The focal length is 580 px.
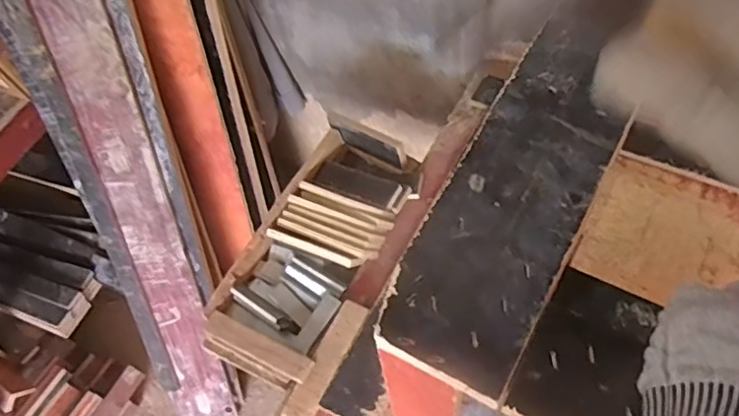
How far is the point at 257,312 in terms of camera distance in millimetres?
919

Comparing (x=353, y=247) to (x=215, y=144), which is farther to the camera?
(x=215, y=144)

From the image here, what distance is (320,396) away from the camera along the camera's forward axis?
2.689ft

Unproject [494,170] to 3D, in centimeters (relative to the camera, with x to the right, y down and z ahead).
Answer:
(7.5, -2.3, 35.0)

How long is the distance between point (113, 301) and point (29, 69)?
747 millimetres

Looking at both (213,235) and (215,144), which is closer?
(215,144)

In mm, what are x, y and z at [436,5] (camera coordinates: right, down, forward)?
(126, -381, 1100)

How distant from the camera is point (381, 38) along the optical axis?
1224 millimetres

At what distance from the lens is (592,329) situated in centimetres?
29.5

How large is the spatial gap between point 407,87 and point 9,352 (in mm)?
1152

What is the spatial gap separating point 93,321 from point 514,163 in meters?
1.50

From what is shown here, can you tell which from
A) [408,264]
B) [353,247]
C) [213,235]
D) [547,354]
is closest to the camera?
[547,354]

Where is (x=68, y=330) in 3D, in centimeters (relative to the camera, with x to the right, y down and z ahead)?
(-76.1, 31.1, 148.2)

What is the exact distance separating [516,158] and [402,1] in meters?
0.86

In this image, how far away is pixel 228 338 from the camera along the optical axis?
0.89m

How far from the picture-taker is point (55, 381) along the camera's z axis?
4.633ft

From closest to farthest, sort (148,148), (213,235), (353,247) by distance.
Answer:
(353,247), (148,148), (213,235)

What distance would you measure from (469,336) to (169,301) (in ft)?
3.64

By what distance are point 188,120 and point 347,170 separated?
39.9cm

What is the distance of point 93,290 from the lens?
60.27 inches

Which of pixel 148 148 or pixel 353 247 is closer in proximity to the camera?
pixel 353 247

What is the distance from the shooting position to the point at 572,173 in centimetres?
34.5

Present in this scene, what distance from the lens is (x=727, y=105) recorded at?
209 millimetres
